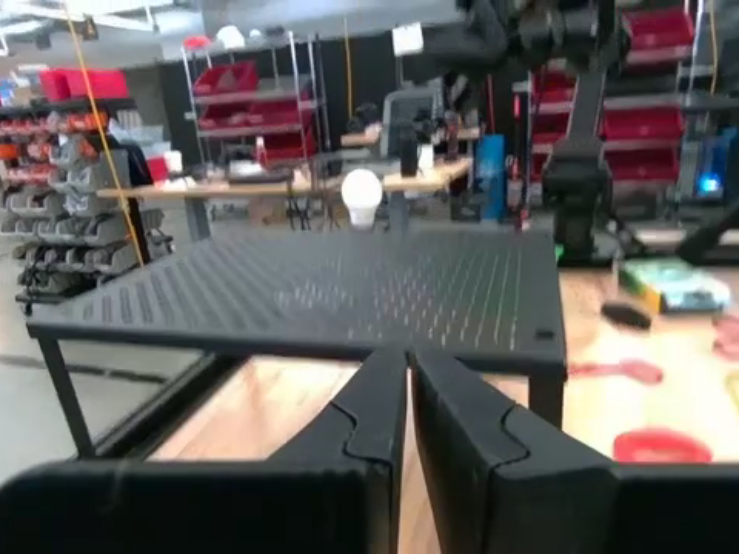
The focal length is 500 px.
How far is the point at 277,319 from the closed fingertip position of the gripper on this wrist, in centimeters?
18.2

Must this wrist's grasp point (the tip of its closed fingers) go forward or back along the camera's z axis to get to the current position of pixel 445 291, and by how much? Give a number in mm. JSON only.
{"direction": "forward", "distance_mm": 192}

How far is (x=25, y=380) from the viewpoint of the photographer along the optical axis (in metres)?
2.321

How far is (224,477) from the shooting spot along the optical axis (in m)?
0.034

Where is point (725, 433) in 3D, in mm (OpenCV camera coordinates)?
(259, 114, 360)

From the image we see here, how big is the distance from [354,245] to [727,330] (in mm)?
393

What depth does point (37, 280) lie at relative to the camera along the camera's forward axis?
3064 millimetres

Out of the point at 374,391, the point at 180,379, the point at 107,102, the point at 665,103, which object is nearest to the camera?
the point at 374,391

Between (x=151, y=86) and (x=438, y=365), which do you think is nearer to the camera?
(x=438, y=365)

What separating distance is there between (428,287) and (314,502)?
0.914ft

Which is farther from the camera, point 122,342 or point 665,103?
point 665,103

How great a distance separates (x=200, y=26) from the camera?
468.7cm

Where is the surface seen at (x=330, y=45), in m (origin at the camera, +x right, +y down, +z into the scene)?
(-0.367, -2.155, 4.636)

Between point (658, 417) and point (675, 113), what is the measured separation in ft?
12.786

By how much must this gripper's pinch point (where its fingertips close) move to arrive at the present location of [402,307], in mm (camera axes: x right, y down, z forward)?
(10, -3, 174)

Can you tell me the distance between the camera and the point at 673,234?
2.497ft

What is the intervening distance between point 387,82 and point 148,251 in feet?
9.356

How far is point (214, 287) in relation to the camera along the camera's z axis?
343 millimetres

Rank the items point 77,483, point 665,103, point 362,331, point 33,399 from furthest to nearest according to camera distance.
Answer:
point 665,103, point 33,399, point 362,331, point 77,483

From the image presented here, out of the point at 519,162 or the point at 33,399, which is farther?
the point at 519,162

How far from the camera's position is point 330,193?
2.093 metres

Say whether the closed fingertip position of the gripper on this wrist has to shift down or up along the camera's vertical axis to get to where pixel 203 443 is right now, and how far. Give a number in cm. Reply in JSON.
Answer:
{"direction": "down", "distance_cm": 11.5}

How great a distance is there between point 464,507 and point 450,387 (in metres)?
0.018

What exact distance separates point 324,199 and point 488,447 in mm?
2088

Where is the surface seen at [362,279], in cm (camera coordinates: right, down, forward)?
(-0.5, 0.2, 33.6)

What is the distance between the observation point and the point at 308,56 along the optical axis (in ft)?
15.401

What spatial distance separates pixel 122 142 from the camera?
251.1 cm
